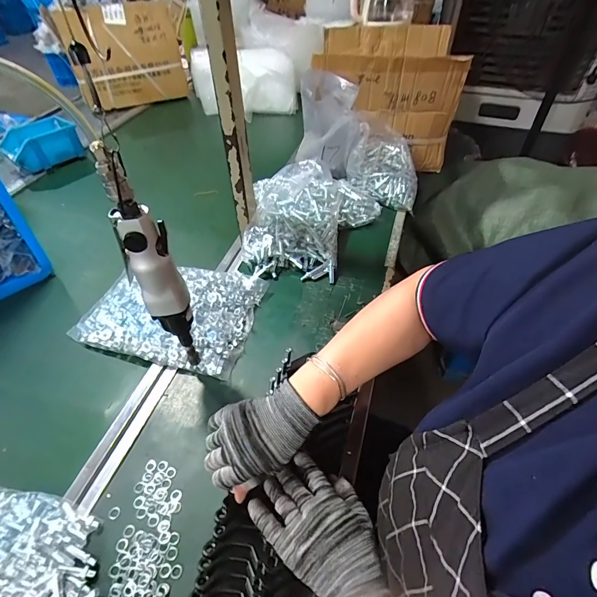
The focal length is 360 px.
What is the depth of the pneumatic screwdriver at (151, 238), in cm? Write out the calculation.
Edges: (113, 148), (190, 363)
Actual span across the line of sight ≈ 26.3 cm
Span in the image = √((190 − 113)² + (363 − 148)²) = 228 px
Distance from the camera = focal length × actual span / span in the image = 360 × 26.3 / 228 = 41.5 cm
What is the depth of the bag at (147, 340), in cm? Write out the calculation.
Edges: (84, 314), (241, 355)
Actual span across the line of sight ≈ 27.0 cm
Span in the image = √((241 − 84)² + (355 − 314)²) = 162 px
Distance from the camera = focal length × actual span / span in the image = 360 × 27.0 / 162 = 60.0 cm
